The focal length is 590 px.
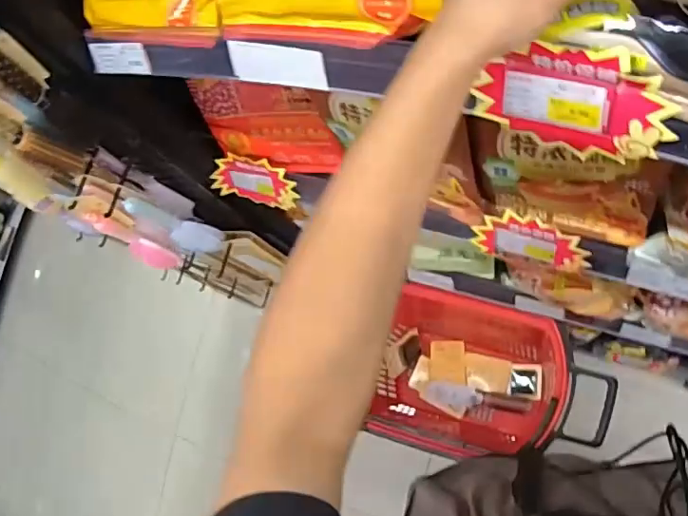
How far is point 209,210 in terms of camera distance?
98.4 cm

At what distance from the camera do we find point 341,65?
0.461 metres

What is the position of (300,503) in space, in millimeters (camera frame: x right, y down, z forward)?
(-28, 124, 285)

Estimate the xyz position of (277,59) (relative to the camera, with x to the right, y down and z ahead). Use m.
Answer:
(-0.064, -0.168, 0.484)

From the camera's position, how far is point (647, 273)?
2.098 feet

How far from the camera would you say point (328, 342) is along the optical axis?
310 millimetres

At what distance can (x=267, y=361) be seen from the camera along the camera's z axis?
1.028 ft

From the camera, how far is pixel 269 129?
0.796 metres

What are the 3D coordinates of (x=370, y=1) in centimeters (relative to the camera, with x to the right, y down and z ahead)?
(0.9, -18.7, 40.4)

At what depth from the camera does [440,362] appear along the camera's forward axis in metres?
1.442

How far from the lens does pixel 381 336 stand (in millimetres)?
328

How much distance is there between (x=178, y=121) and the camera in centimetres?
76.2
